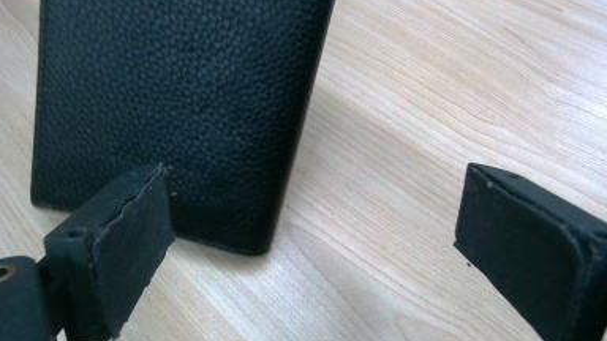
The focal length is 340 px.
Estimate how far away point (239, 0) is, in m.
0.13
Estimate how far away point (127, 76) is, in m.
0.14
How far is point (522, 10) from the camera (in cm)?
27.0
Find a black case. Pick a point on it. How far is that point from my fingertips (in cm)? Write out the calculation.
Where the fingertips would meet: pixel (311, 176), depth ≈ 11.2 cm
Black case: pixel (180, 46), depth ≈ 13.3 cm
Ahead = object depth - fingertip depth = 13.3 - 11.2 = 2.1 cm
Right of the fingertips ≈ -4.9 cm
Down from the fingertips ≈ -4.9 cm
Straight-line distance = sqrt(ahead^2 + right^2 + down^2) = sqrt(2.1^2 + (-4.9)^2 + (-4.9)^2) = 7.2 cm
